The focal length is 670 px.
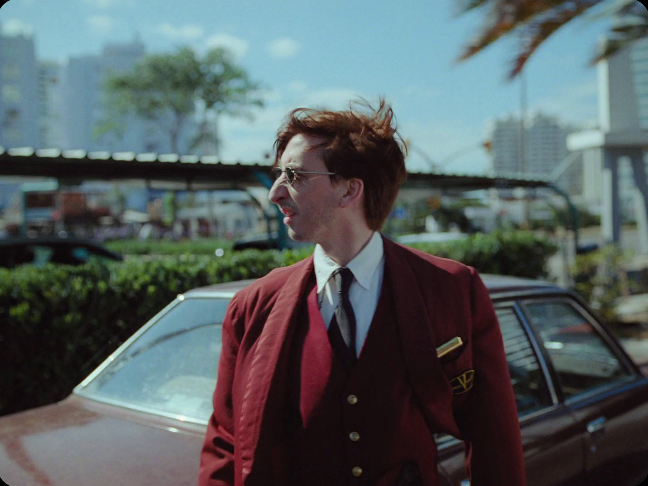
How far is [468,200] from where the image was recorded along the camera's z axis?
190ft

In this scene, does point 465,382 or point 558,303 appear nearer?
point 465,382

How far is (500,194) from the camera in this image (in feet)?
49.3

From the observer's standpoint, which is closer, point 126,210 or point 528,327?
point 528,327

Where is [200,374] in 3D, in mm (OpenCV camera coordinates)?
(-508, 543, 2773)

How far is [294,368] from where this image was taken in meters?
1.79

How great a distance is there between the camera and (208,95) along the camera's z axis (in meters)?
46.0

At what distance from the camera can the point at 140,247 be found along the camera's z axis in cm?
2679

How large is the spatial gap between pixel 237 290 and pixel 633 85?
1449cm

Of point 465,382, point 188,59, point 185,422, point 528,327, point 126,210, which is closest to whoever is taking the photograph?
point 465,382

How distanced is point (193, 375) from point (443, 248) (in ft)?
19.7

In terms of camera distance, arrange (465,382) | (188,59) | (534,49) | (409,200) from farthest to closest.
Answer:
(188,59), (409,200), (534,49), (465,382)

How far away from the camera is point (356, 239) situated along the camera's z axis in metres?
1.91

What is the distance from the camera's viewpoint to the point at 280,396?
1.76 m

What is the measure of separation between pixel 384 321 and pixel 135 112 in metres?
52.2

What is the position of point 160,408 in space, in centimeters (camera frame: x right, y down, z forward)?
(-65, 66, 269)

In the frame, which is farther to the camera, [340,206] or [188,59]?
[188,59]

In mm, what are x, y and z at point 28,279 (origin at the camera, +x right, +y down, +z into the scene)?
(-2109, 257, 4799)

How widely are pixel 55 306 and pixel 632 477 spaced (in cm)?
382

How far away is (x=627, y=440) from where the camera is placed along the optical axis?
3300 millimetres

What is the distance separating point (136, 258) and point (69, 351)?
1.20 meters

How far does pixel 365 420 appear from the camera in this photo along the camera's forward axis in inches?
67.1

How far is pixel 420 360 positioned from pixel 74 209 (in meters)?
40.2
